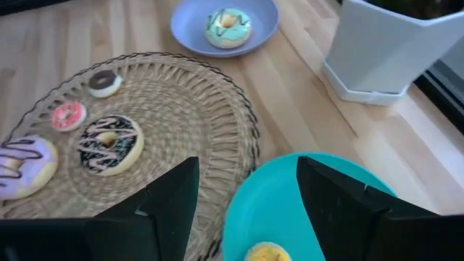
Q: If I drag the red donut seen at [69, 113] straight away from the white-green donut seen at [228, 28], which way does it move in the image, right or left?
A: left
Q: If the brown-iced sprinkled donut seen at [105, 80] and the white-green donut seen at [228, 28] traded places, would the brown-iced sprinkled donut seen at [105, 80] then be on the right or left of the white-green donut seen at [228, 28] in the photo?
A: right
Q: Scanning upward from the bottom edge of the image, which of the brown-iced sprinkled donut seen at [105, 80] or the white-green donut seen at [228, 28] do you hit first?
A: the brown-iced sprinkled donut
